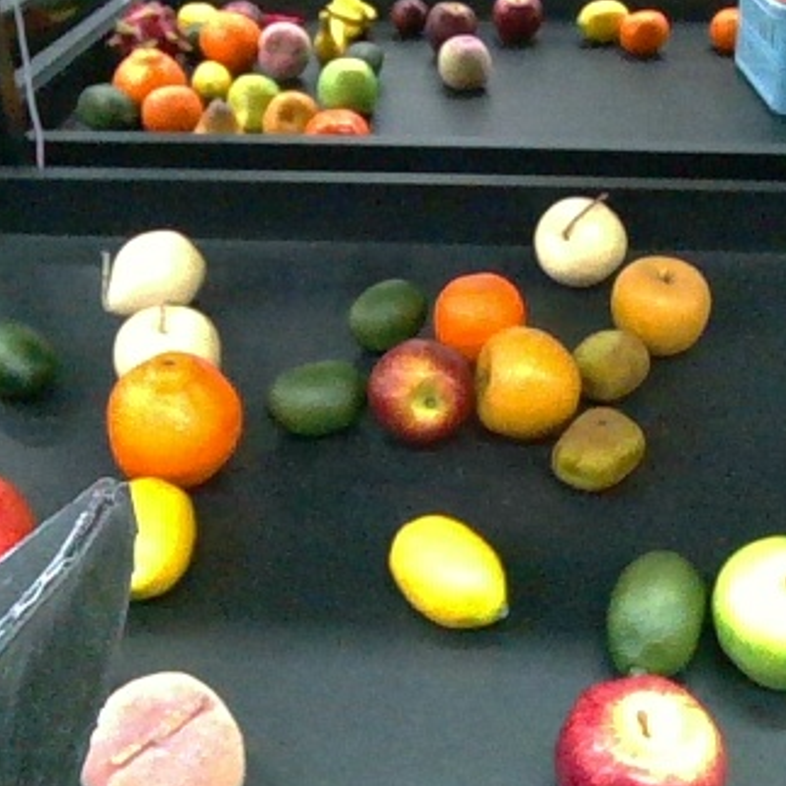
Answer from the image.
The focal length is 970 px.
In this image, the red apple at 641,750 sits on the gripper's right.
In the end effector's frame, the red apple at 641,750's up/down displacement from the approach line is 0.36 m down.
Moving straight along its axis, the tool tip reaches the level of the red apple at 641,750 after 0.22 m.
